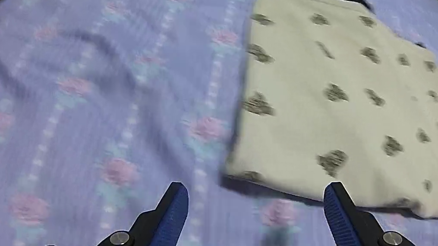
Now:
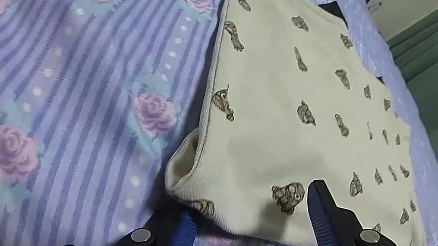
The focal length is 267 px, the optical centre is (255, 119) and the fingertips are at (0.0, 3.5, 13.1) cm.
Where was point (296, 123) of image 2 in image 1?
[328, 103]
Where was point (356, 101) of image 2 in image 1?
[389, 72]
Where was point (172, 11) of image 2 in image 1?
[208, 54]
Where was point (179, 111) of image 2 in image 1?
[225, 123]
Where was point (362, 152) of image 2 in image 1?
[401, 116]
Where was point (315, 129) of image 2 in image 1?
[348, 104]
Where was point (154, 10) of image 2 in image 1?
[194, 57]
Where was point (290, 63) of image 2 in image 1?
[315, 56]
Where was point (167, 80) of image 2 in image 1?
[214, 105]
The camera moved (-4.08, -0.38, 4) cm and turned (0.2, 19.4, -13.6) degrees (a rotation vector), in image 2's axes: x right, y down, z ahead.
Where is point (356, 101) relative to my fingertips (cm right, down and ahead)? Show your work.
Match in image 1: (389, 72)
Lens distortion: too large to triangulate
Estimated depth ≈ 25.8 cm
Right of the camera ≈ 10.2 cm
Down from the camera ≈ -1.8 cm
Offset = (right, down, depth) - fingertips = (10.2, -1.8, 25.8) - (0.0, 3.5, 13.1) = (10.2, -5.3, 12.7) cm
Would closing now pinch that exact spot? no
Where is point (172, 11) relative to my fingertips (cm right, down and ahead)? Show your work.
Match in image 1: (208, 54)
Lens distortion: too large to triangulate
Estimated depth ≈ 13.8 cm
Right of the camera ≈ -4.8 cm
Down from the camera ≈ -6.2 cm
Offset = (right, down, depth) - fingertips = (-4.8, -6.2, 13.8) - (0.0, 3.5, 13.1) = (-4.8, -9.7, 0.7) cm
Would closing now pinch that exact spot? no
